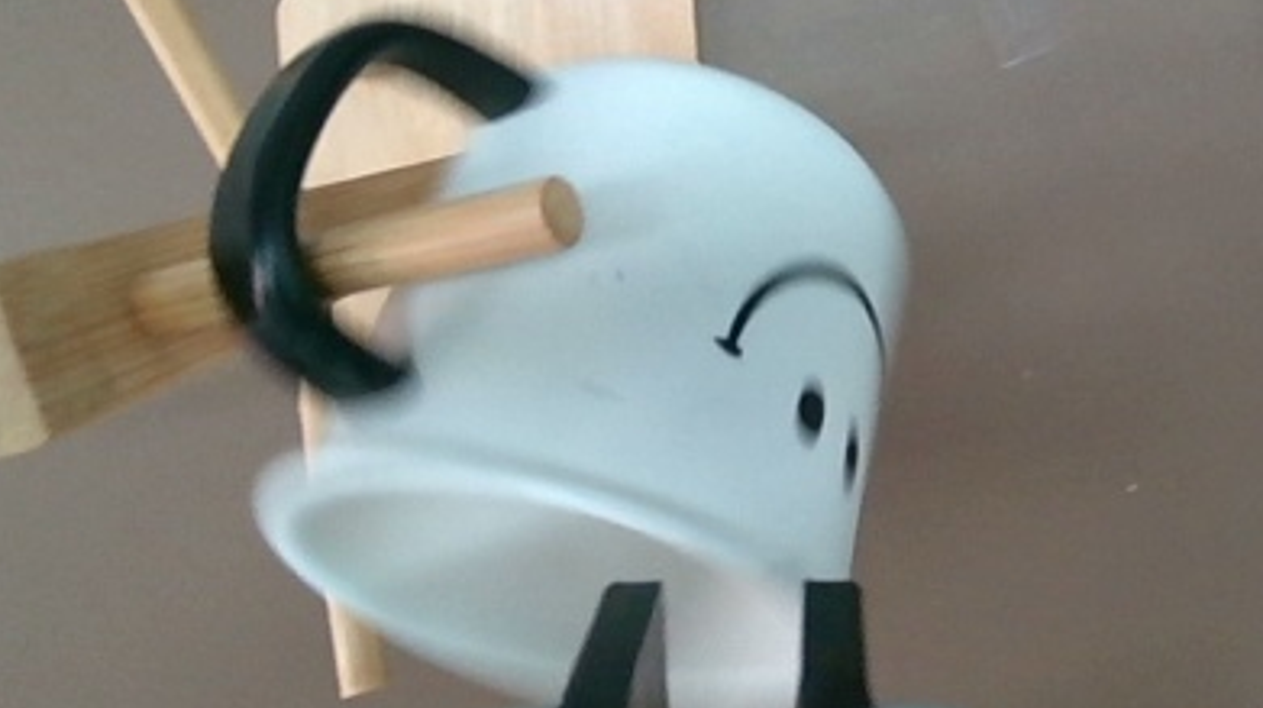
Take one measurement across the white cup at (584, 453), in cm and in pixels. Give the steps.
Real size: about 11.7 cm
Opposite edges: (489, 684), (740, 78)
Size in the image = sqrt((740 - 489)^2 + (684 - 78)^2) = 656 px
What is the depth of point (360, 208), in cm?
19.3
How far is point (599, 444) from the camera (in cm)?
17.6
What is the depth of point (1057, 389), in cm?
50.2
